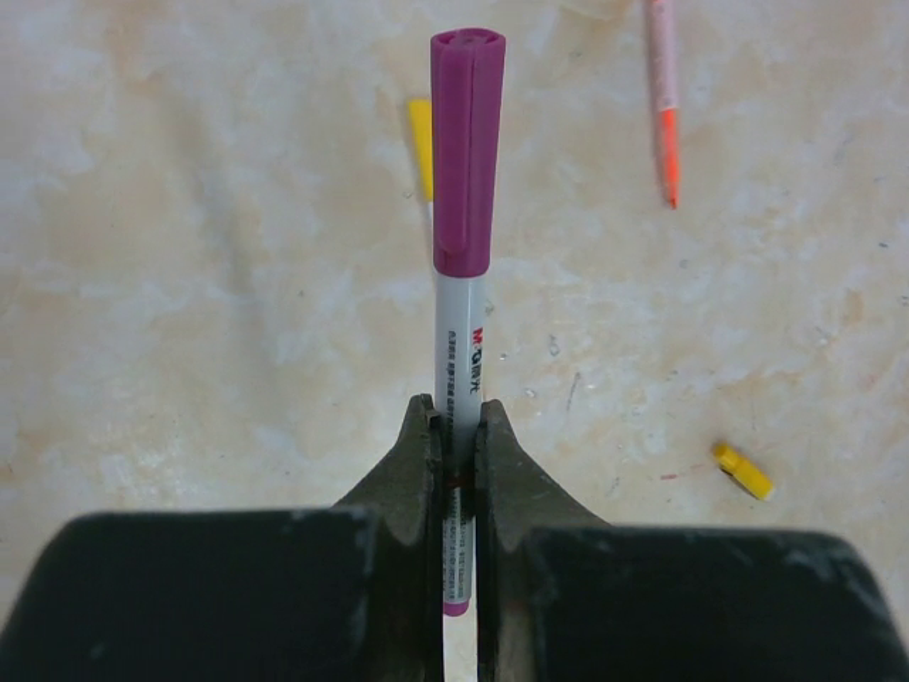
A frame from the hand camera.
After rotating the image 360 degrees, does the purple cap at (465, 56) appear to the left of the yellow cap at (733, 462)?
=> Yes
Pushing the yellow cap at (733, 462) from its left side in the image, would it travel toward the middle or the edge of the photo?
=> The edge
